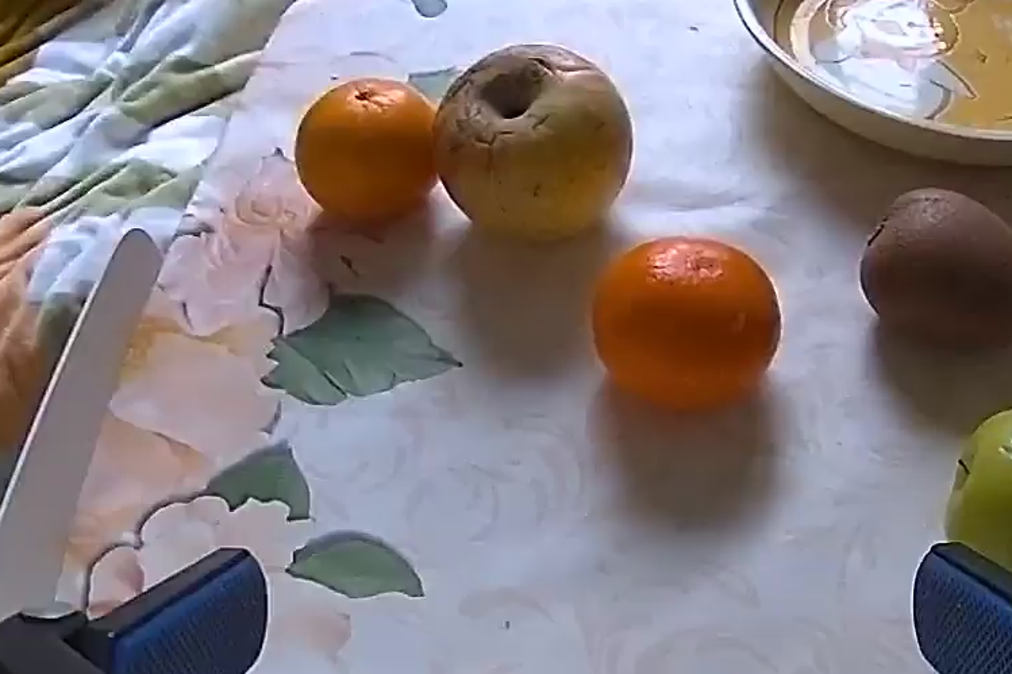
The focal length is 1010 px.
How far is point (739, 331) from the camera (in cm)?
29.4
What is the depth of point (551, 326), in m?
0.341
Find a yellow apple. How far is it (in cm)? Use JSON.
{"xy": [535, 142], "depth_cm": 32.4}
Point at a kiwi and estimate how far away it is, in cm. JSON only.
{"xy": [954, 266], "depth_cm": 30.1}
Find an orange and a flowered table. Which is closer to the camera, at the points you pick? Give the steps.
Orange: pixel (366, 149), depth ≈ 35.2 cm
Flowered table: pixel (589, 669), depth ≈ 26.4 cm
Depths: 26.4 < 35.2
Answer: flowered table
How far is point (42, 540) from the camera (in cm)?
28.0
